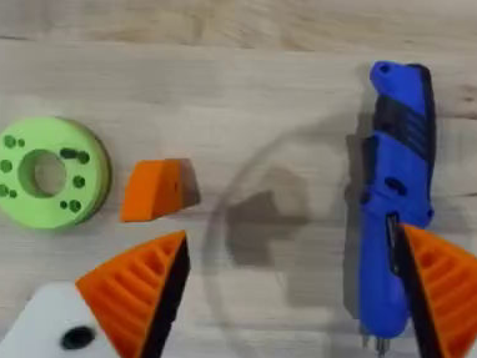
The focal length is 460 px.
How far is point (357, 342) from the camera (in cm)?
38.3
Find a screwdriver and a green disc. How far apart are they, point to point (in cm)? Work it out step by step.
Screwdriver: at (397, 149), depth ≈ 33.0 cm
Green disc: at (38, 136), depth ≈ 35.0 cm
Offset across the image ≈ 27.1 cm
Depth offset = 35.0 - 33.0 = 2.0 cm
Distance = √(offset across the image² + depth offset²) = √(27.1² + 2.0²) = 27.2 cm
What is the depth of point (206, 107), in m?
0.365
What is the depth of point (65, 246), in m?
0.379
